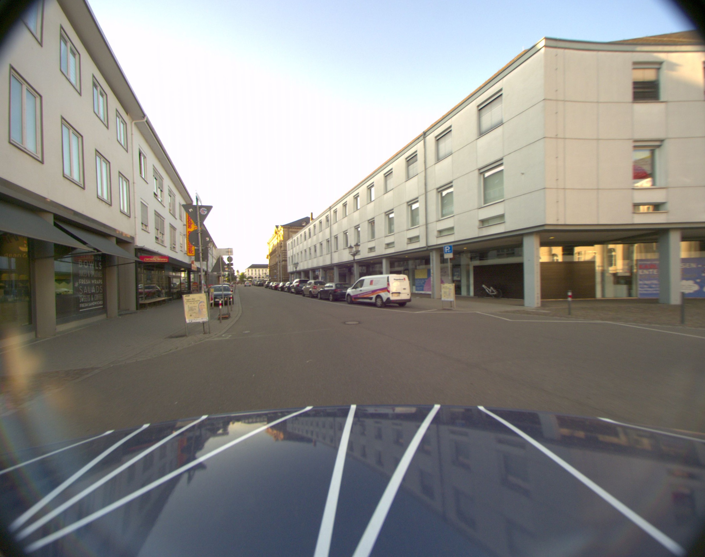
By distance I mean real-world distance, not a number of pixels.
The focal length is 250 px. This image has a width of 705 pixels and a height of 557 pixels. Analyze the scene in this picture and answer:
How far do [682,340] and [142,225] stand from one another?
2404cm

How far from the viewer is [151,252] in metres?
15.3

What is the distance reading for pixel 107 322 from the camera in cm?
1092

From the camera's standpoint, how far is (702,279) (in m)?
13.4

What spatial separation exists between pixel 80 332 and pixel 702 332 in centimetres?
1964

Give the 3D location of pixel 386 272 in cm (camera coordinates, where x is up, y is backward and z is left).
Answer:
(83, -2295, -307)

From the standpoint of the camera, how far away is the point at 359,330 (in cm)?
770

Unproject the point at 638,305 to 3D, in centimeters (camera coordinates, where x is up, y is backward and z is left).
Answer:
(-121, -1222, -1406)

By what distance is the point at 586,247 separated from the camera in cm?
1627

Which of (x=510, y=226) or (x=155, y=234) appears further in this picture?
(x=155, y=234)

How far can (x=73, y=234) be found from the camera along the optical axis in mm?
8880

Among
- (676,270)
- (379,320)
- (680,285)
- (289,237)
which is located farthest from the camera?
(289,237)

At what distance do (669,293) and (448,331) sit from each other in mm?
12469

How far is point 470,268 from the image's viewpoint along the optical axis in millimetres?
18076

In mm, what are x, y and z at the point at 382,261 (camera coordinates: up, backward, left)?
(2185, -27565, -3200)

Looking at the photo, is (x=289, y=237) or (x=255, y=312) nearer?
(x=255, y=312)

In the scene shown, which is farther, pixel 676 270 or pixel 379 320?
pixel 676 270

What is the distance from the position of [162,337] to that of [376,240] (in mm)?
18399

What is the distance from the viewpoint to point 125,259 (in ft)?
35.5

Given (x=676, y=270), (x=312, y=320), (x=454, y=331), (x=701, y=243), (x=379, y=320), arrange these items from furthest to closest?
(x=701, y=243), (x=676, y=270), (x=312, y=320), (x=379, y=320), (x=454, y=331)

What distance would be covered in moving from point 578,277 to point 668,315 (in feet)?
15.6

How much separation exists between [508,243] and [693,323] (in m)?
7.18

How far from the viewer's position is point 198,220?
7859 mm
